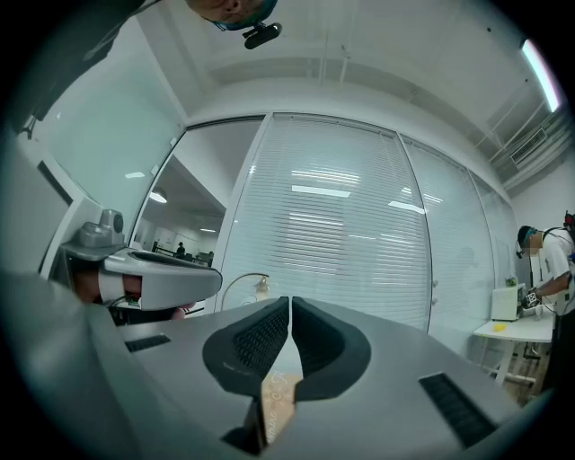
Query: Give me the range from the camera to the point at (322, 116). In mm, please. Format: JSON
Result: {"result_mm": 886}
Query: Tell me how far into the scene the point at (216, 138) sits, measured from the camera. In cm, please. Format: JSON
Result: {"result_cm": 146.0}
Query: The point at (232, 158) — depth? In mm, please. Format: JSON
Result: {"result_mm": 1857}
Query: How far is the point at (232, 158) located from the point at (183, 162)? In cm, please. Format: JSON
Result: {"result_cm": 75.5}
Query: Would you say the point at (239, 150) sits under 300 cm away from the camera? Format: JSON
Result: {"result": true}
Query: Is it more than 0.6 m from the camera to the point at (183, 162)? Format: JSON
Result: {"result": true}
